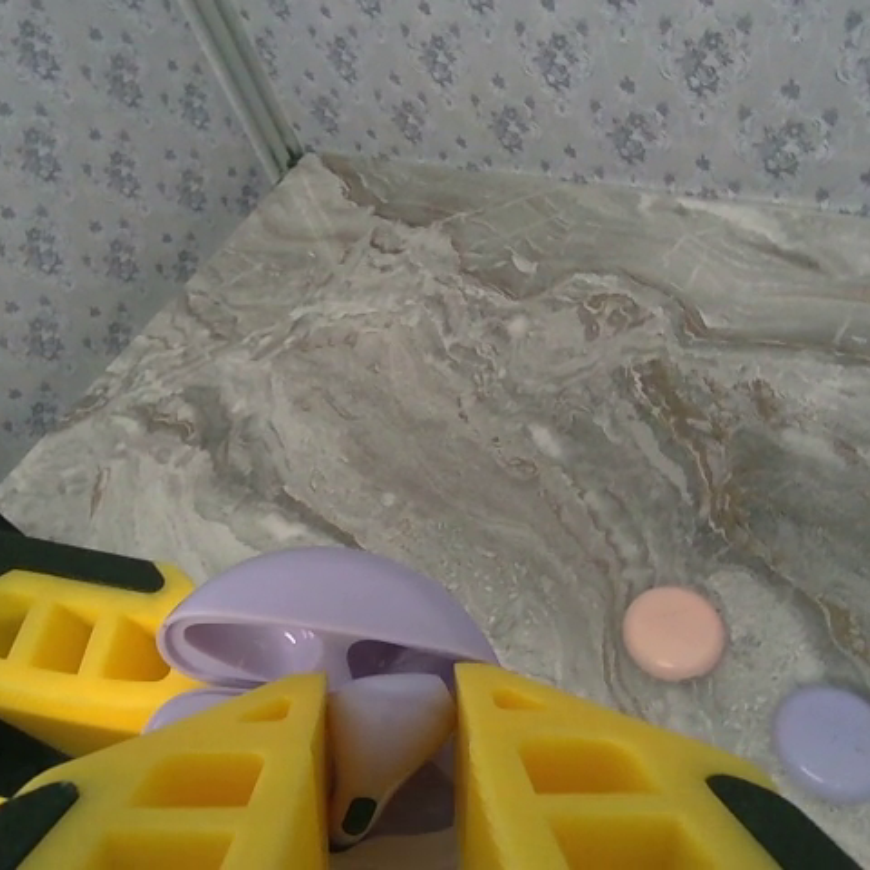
Which way the lilac earbud moves to reach the lilac disc seen at [836, 740], left or right in the image: right.
If the lilac disc seen at [836, 740] were picked up and set down at the pale pink disc seen at [675, 633], it would have traveled across the image to the left.
Compared with the pale pink disc seen at [675, 633], the lilac earbud is, in distance from the camera, closer.
Judged by distance to the camera, the lilac earbud versus the lilac disc seen at [836, 740] is closer.
